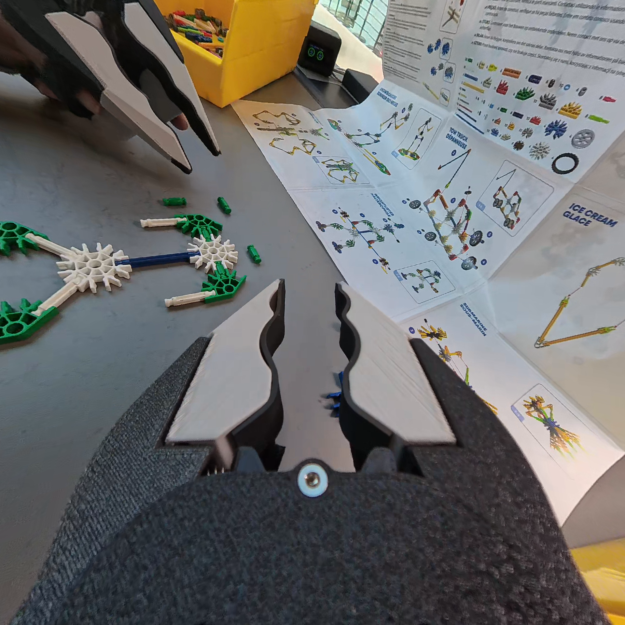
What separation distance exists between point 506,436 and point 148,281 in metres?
0.21

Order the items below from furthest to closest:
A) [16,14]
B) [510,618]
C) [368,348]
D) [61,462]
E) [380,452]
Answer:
[16,14], [61,462], [368,348], [380,452], [510,618]

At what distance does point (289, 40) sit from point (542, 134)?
1.282 feet

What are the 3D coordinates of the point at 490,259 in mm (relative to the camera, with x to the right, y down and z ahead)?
(204, -61, 300)

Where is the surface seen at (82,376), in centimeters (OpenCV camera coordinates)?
(-12.6, 3.5, 14.3)

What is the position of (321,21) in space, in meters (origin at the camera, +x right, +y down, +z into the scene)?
(0.124, -4.181, 3.765)

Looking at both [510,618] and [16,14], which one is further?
[16,14]

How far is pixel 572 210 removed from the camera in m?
0.23

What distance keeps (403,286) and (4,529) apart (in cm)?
30.4

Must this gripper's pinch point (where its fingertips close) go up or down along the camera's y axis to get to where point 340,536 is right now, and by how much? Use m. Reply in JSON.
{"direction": "down", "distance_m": 0.052}

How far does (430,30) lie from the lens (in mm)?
318

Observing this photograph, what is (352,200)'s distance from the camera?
0.33 m

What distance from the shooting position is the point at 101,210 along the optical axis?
201 millimetres

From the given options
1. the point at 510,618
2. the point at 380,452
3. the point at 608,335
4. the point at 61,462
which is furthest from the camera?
the point at 608,335

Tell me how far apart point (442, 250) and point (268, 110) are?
0.31 m

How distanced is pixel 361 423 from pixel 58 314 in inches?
7.32

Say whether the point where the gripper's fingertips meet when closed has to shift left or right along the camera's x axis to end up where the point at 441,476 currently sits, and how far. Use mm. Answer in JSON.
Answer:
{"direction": "right", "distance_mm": 28}

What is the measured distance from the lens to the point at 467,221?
32.2 centimetres

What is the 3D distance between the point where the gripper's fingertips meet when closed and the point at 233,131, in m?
0.28

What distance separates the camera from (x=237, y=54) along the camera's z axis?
11.80 inches

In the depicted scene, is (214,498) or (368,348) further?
(368,348)

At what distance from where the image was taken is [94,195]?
0.20 meters

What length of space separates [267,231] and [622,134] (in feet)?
0.94

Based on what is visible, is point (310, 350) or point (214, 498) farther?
point (310, 350)

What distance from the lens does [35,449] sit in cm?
12.3

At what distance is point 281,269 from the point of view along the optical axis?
23.2 cm

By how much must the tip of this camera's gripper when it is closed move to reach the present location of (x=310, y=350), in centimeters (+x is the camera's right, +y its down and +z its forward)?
(-0.2, 4.3, 4.8)
